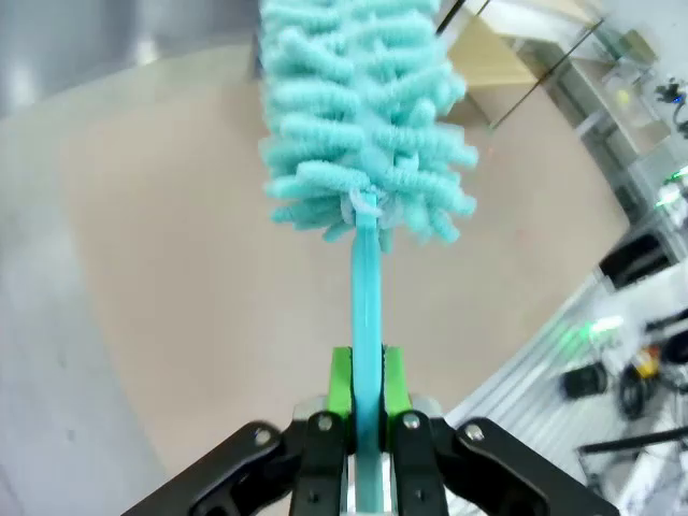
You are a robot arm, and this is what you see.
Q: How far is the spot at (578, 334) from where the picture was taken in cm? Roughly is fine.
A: 87 cm.
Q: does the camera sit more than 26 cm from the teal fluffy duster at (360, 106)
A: No.
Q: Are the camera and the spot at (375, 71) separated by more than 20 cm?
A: No.
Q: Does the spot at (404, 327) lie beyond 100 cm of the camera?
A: No.
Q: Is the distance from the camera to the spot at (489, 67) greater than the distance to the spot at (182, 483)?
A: Yes.
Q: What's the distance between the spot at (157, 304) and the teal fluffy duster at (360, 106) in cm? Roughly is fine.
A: 41 cm.
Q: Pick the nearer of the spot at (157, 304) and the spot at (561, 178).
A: The spot at (157, 304).
